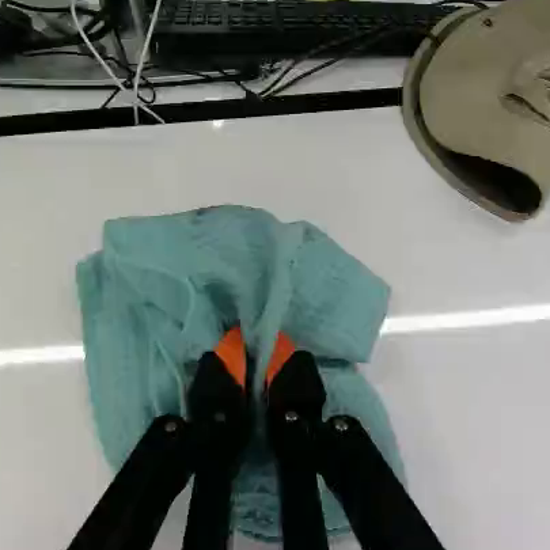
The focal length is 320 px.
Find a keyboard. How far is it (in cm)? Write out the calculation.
Location: (265, 30)
Edges: (155, 29), (429, 29)
Size in pixels = 429 - 155 = 274 px
Real size ≈ 31.9 cm
Distance = focal length * real size / size in pixels = 320 * 31.9 / 274 = 37.3 cm
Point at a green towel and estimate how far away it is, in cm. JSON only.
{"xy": [169, 281], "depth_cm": 18.6}
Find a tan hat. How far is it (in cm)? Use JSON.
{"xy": [504, 102], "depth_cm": 32.0}
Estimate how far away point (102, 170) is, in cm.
30.3
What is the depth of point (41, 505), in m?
0.169
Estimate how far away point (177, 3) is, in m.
0.416
